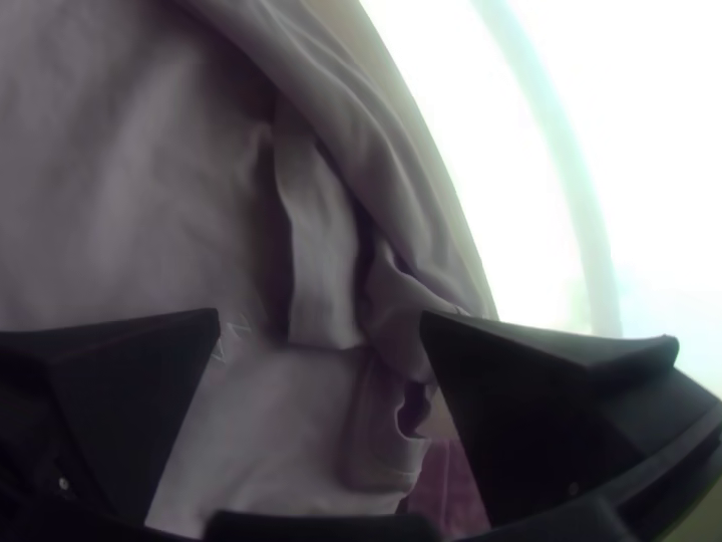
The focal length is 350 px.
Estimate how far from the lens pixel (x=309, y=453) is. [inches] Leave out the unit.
5.9
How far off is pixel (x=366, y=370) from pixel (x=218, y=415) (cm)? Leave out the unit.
9.0
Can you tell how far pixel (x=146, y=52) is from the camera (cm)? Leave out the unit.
11.7
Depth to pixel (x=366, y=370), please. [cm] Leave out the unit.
18.8
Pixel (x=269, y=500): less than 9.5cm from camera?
No.
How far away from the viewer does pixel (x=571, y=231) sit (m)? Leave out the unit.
0.497
